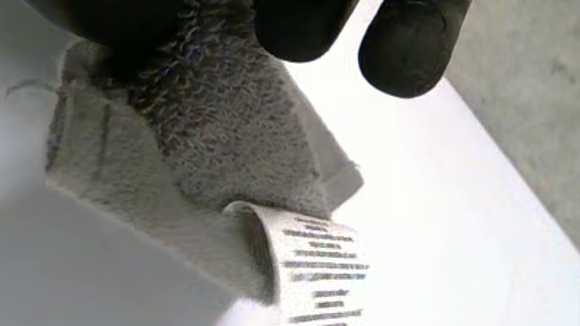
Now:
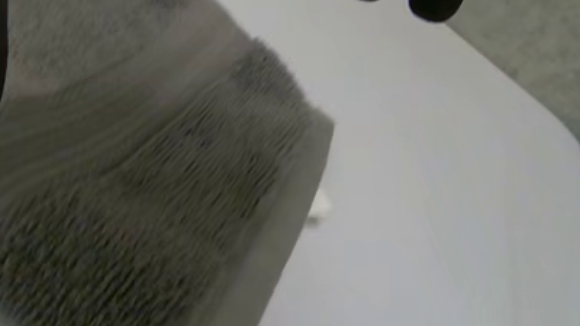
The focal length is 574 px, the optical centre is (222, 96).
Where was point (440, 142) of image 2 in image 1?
[447, 267]
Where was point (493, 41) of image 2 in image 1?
[539, 171]
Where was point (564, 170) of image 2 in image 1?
[571, 317]
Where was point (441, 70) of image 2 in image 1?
[474, 192]
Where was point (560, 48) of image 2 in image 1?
out of view
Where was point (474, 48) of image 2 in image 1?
[519, 173]
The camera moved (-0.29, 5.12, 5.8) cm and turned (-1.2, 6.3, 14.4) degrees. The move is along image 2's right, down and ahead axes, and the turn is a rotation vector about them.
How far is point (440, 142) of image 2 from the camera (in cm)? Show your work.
In image 1: (447, 267)
Lens distortion: small
With the camera's turn undone = (447, 267) rotated by (1.2, -6.3, -14.4) degrees = (409, 197)
Parallax in y = 197 - 142 = 55 px
Pixels from centre = 197 - 96 = 101 px
Depth = (focal length · move down - pixels from centre · move ahead) / parallax = (574 · 5.12 - 101 · 5.8) / 55 = (2938.88 - 585.8) / 55 = 2353.08 / 55 = 42.8 cm
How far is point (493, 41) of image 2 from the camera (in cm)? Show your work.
In image 1: (539, 171)
Lens distortion: small
With the camera's turn undone = (539, 171) rotated by (1.2, -6.3, -14.4) degrees = (468, 86)
Parallax in y = 86 - 41 = 45 px
Pixels from centre = 86 - 96 = -10 px
Depth = (focal length · move down - pixels from centre · move ahead) / parallax = (574 · 5.12 - (-10) · 5.8) / 45 = (2938.88 - (-58)) / 45 = 2996.88 / 45 = 66.6 cm
